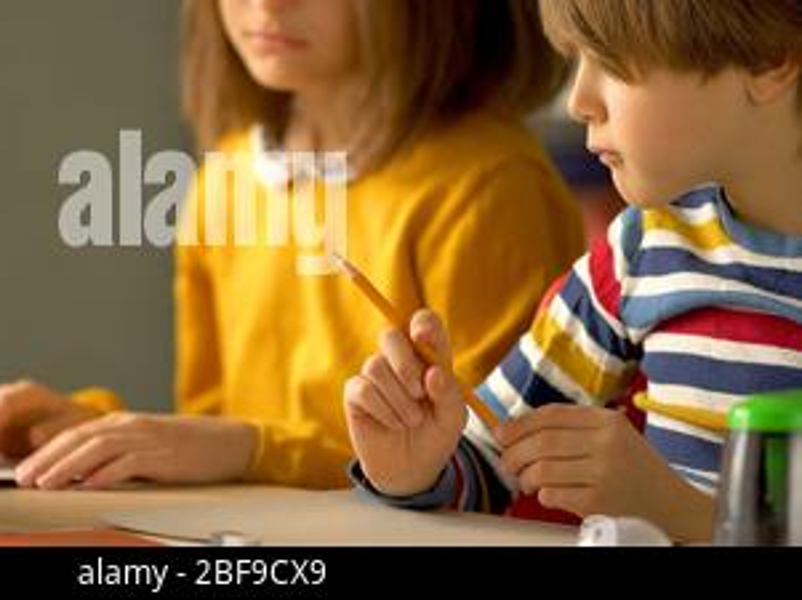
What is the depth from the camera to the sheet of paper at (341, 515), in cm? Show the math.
Opposite edges: (115, 527), (556, 527)
Real span parallel to the image plane ≈ 22.3 cm
Span in the image = 556 − 115 = 441 px
Focal length ≈ 3400 px
Distance = focal length × real span / span in the image = 3400 × 22.3 / 441 = 171.9 cm
